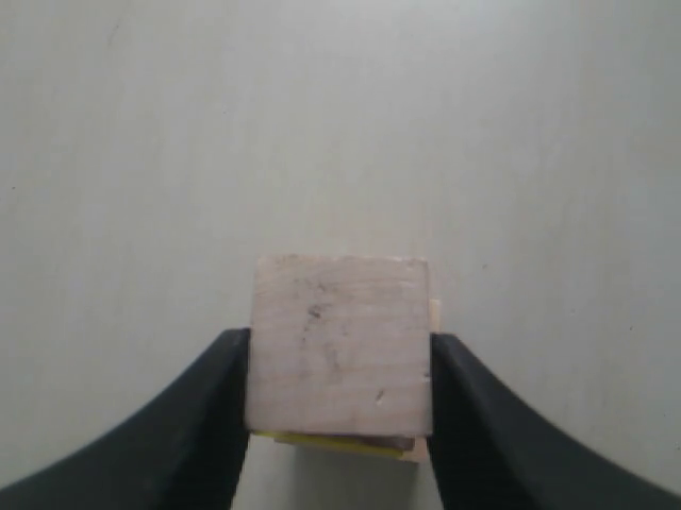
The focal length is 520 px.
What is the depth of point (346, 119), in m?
0.411
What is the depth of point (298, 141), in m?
0.408
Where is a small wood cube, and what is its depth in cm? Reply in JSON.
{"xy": [338, 358], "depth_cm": 10.1}
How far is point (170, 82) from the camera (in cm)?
43.5
